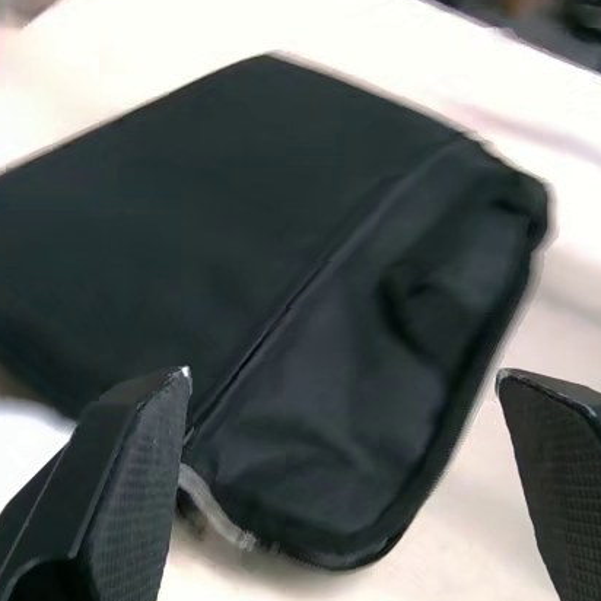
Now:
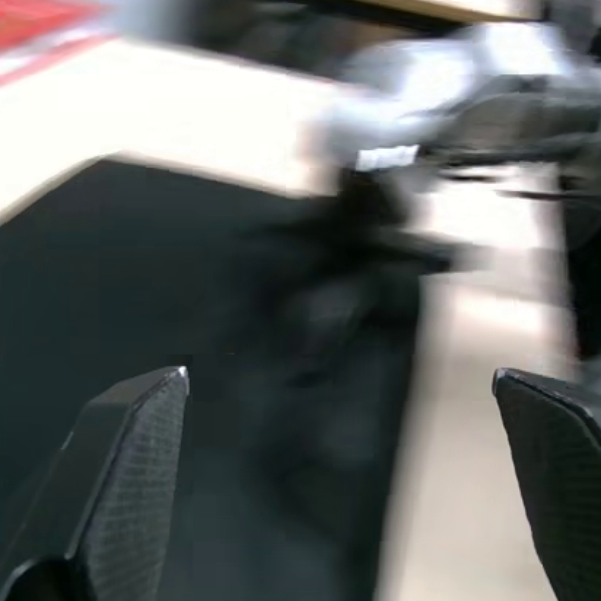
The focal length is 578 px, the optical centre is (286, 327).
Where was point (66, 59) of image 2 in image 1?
out of view
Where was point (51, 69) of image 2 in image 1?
out of view
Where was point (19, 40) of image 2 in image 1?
out of view
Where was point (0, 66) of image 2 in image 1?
out of view
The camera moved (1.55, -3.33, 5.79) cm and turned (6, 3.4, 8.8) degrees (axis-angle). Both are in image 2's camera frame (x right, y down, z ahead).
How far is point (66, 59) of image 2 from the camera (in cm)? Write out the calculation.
In image 1: out of view, so can't triangulate
Depth by eye ≈ 68.5 cm
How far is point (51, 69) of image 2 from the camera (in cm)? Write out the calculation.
In image 1: out of view, so can't triangulate
Depth by eye ≈ 66.0 cm
